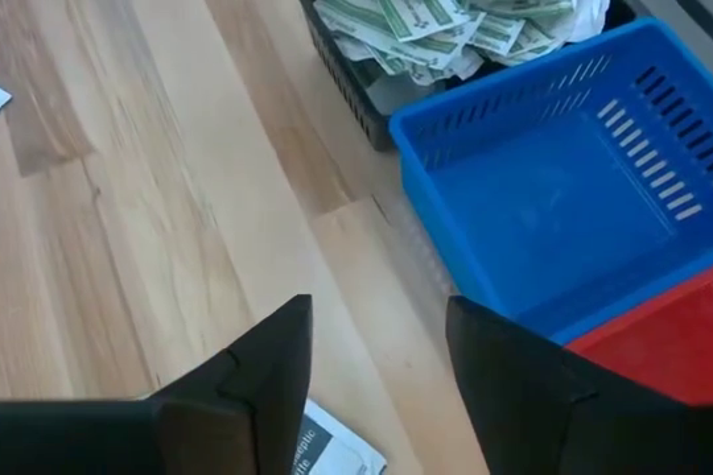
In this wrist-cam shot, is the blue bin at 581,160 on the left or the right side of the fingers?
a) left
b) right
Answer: b
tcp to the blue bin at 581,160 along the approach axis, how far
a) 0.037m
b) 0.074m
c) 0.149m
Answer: c
